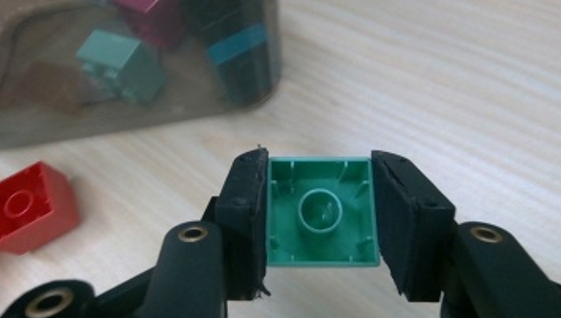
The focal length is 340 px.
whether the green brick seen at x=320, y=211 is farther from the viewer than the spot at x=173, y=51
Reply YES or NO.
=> NO
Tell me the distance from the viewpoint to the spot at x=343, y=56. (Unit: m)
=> Approx. 0.208 metres
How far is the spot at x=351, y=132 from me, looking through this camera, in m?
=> Approx. 0.185 metres
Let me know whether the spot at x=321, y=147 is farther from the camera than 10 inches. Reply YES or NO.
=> NO
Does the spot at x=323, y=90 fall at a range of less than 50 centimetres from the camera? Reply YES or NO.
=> YES
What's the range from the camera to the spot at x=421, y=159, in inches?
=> Approx. 6.8 inches
